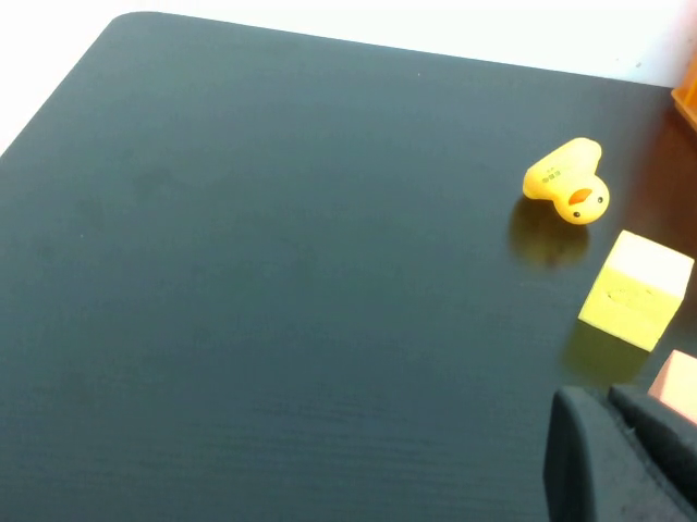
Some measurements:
closer: the spot at pixel (665, 196) or the spot at pixel (693, 442): The spot at pixel (693, 442)
the spot at pixel (613, 20) observed depth: 57cm
measured distance the spot at pixel (693, 442) to the spot at pixel (403, 293): 25cm
the spot at pixel (464, 190) distance from viewpoint: 42cm
the spot at pixel (403, 293) range from camera: 34cm
the spot at pixel (86, 91) depth value: 45cm
camera-to-spot at pixel (374, 53) distance: 57cm
